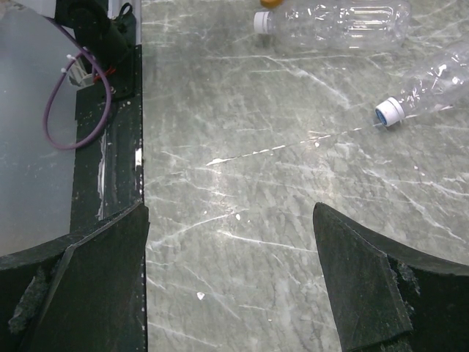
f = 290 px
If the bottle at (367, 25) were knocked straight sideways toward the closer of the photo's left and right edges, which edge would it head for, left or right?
right
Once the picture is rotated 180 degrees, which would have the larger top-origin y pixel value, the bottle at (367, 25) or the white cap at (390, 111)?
the bottle
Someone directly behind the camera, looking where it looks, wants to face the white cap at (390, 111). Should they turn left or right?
right
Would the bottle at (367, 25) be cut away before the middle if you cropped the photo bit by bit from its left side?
no
